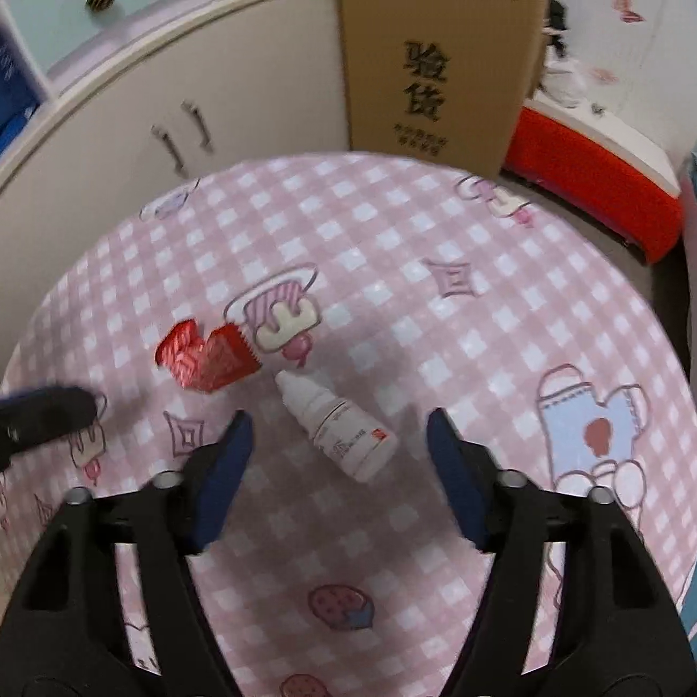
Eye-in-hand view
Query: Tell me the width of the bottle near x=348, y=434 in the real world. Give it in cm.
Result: 2 cm.
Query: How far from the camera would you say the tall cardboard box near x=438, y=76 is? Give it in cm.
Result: 57 cm.
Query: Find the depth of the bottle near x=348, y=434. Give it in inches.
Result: 5 in.
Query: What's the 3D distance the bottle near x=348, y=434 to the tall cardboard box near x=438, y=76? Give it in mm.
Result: 801 mm.
